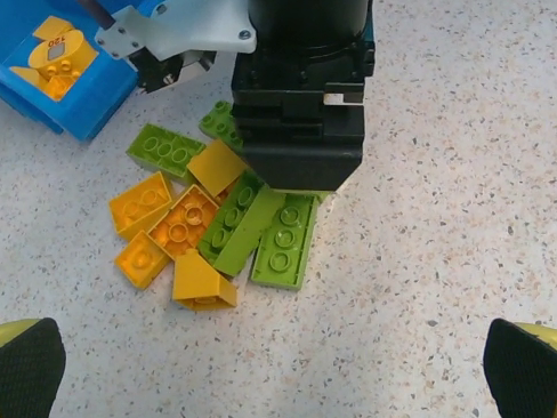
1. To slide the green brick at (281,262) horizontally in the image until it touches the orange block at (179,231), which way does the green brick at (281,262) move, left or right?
left
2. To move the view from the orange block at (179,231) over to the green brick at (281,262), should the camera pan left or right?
right
